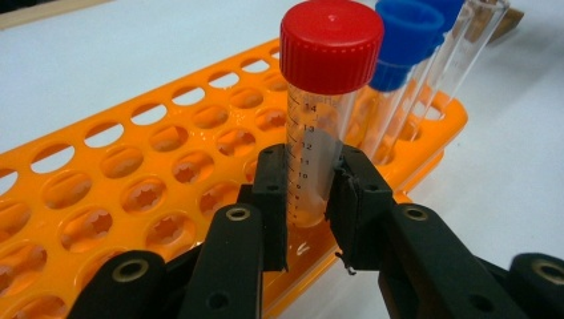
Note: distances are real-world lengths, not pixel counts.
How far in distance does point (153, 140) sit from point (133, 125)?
0.015m

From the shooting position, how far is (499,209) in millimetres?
170

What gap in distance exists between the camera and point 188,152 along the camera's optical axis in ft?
0.428

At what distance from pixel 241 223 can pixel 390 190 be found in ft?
0.125

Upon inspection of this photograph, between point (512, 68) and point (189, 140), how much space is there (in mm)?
293

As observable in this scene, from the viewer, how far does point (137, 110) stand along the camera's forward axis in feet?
0.488

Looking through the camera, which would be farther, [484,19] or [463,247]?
[484,19]

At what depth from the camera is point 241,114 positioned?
146 mm

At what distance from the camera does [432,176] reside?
18.5 cm

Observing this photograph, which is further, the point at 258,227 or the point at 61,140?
the point at 61,140

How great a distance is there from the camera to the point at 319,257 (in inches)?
3.70

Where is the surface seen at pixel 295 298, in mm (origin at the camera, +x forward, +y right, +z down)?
(131, 6, 63)

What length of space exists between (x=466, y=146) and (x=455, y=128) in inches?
2.81

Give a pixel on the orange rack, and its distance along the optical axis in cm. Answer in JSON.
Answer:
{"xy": [127, 185], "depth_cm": 11.9}

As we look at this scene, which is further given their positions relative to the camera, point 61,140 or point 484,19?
point 61,140

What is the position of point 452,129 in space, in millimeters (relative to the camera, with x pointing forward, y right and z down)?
(143, 85, -15)

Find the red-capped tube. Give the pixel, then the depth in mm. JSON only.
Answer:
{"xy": [323, 113], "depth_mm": 55}

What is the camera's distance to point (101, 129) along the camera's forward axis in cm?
14.2

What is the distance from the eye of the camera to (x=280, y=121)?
149 millimetres
